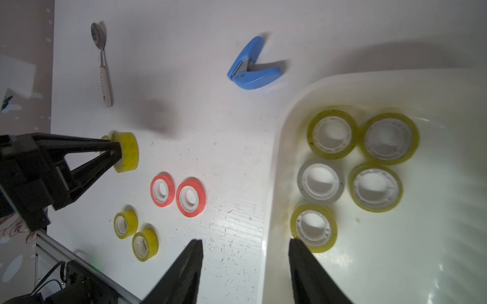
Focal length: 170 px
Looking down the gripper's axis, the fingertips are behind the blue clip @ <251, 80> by 6.3 in.
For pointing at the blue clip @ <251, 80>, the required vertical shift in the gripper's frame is up.
